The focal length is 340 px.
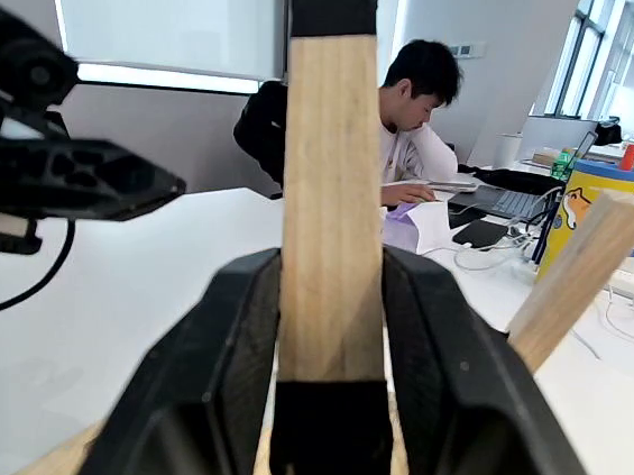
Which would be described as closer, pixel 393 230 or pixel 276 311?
pixel 276 311

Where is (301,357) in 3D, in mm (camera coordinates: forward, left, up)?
(87, 4, -31)

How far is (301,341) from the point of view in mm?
88

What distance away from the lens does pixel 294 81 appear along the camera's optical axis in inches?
4.40

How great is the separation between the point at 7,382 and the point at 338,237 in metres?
0.364

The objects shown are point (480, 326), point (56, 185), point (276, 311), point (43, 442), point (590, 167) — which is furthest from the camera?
point (590, 167)

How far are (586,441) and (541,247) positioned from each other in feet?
1.208

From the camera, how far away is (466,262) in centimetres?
63.7

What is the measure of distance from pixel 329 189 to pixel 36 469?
0.971 feet

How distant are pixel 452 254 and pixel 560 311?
0.520 meters

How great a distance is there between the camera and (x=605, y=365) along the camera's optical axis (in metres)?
0.397

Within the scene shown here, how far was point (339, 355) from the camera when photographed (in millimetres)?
87

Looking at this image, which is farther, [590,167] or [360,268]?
[590,167]

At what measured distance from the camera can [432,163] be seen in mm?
1212

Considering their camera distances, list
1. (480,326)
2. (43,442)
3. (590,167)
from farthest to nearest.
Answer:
(590,167), (43,442), (480,326)

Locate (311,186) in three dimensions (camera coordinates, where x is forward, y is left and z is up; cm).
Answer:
(10.1, 0.2, 1.5)

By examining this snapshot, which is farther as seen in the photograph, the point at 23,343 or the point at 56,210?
the point at 23,343

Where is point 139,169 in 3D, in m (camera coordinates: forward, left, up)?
(0.133, 0.068, 0.026)

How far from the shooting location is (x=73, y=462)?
0.788ft

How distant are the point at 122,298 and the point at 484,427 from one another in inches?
18.32

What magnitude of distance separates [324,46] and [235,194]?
0.796m

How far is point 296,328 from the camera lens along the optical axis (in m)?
0.089

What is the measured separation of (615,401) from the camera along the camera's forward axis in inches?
13.55
